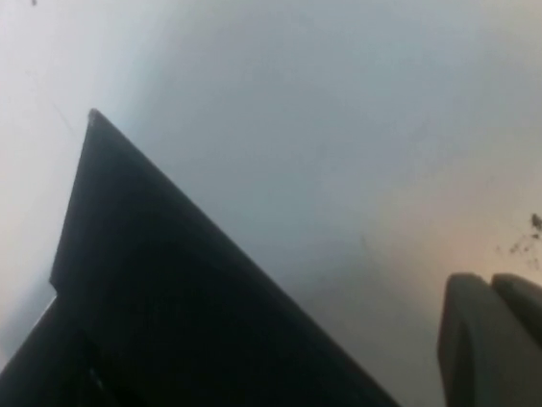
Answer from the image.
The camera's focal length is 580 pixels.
What is the distance between the camera and the point at [126, 9]? In cm, please.
Answer: ~20.8cm
Find the distance between the point at [152, 112] and the camera. In cm, please.
Answer: ~20.3cm
In this picture, how far from the camera is the point at [438, 133]? In cm, please.
Answer: ~16.7cm
How far does the point at [538, 13] lie from the point of view of this shot? In cm, please.
Answer: ~15.9cm
How far back from the lens is the point at [386, 134]? In cm, please.
Answer: ~17.3cm
is the point at [247, 221] closer than 8cm to the camera
Answer: no
depth from camera for the point at [243, 145]
In cm, please.
Answer: ~18.9cm
